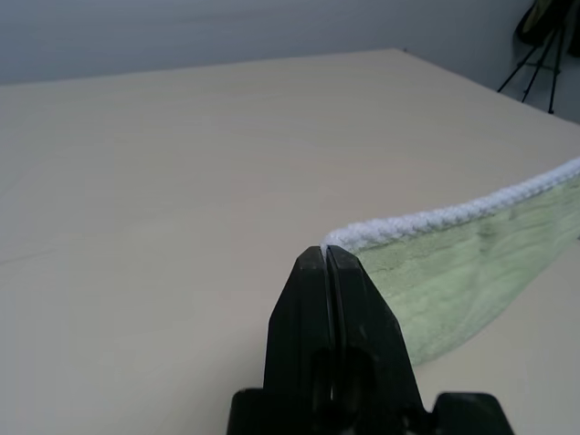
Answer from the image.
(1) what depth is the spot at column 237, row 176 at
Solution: 53.9 cm
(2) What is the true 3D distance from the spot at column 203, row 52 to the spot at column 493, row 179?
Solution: 99.5 cm
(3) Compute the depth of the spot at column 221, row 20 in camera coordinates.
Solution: 117.0 cm
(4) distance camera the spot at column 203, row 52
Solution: 119.6 cm
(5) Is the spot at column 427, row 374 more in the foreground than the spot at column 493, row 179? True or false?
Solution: true
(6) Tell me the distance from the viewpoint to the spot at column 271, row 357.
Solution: 7.7 cm
